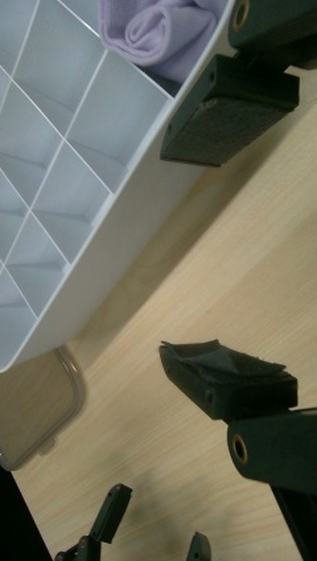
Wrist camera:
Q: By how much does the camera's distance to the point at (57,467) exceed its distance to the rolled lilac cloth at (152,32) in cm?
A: 19.4
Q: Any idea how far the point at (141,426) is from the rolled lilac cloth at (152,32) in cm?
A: 28.2
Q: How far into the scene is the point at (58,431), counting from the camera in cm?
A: 32.2
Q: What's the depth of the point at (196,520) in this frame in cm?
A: 23.9
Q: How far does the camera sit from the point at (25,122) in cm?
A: 25.0
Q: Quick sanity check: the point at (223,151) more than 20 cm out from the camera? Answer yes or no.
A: No
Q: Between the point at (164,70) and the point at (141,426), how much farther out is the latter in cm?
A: 10.9
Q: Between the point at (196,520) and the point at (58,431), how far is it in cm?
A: 16.9
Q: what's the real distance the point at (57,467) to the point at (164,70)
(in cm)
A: 39.9
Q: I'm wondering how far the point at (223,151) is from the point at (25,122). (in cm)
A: 23.1
